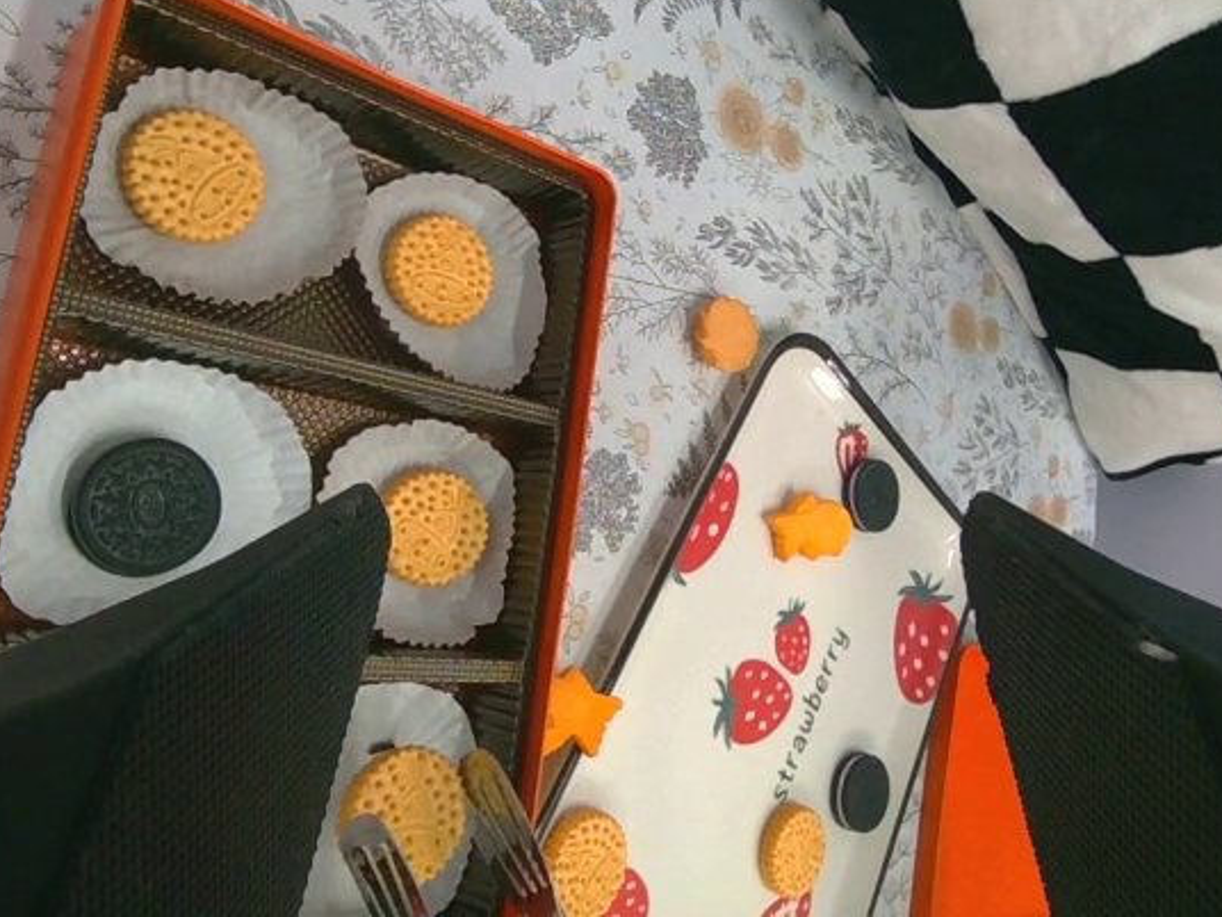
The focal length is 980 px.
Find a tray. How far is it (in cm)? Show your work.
Position in the image: (313, 375)
Endpoints: (1, 315), (582, 432)
Size in the image = √((582 - 1)² + (432 - 315)²) = 593 px
Physical size ≈ 20.6 cm
Depth = focal length × physical size / size in the image = 980 × 20.6 / 593 = 34.0 cm
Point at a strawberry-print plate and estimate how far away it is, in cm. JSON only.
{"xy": [783, 655], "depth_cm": 56.6}
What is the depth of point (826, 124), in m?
0.634
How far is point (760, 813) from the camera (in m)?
0.543
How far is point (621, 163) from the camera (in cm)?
50.9
